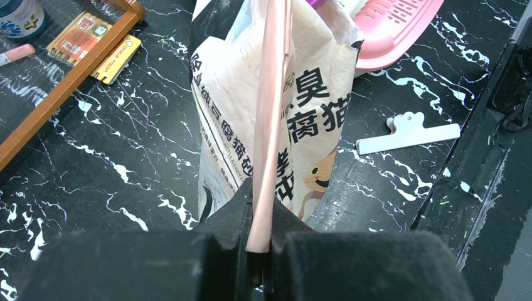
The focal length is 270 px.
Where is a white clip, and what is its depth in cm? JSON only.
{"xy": [409, 135], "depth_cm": 36.6}
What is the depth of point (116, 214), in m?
0.33
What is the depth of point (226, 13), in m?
0.18
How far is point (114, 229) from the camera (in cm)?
32.9
